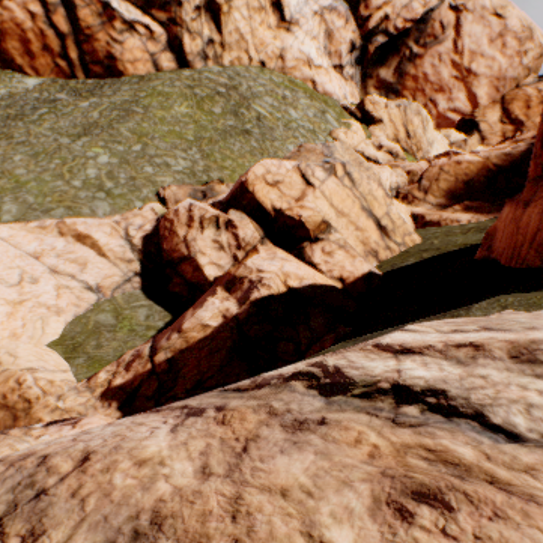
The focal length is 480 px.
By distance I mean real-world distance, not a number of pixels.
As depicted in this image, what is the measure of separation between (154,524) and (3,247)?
26.3m

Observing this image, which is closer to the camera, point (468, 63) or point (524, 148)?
point (524, 148)

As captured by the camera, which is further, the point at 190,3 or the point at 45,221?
the point at 190,3

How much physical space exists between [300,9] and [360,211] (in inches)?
1507

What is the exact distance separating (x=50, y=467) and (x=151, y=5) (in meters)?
51.4

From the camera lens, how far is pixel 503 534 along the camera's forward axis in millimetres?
1230

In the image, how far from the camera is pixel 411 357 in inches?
119

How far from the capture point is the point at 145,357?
1923 centimetres

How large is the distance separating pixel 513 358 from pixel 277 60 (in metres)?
57.0

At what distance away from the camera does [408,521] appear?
4.53 ft

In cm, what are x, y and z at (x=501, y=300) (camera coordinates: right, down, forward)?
(309, 42, 632)

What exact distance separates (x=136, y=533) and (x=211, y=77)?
49.1 m

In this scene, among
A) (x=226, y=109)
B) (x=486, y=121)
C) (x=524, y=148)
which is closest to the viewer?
(x=524, y=148)

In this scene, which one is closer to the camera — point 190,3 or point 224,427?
point 224,427

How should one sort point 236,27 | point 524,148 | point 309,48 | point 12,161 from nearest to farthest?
1. point 12,161
2. point 524,148
3. point 236,27
4. point 309,48

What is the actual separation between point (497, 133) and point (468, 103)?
581 centimetres

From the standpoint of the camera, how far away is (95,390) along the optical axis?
1857 centimetres

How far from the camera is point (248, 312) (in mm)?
18853

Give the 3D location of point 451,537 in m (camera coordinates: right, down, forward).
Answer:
(0.53, 0.78, 1.27)

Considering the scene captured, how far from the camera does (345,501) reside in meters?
1.58

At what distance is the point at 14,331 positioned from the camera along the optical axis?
843 inches

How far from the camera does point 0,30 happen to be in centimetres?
4568

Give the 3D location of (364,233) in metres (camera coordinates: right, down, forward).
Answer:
(5.26, -1.86, 27.37)
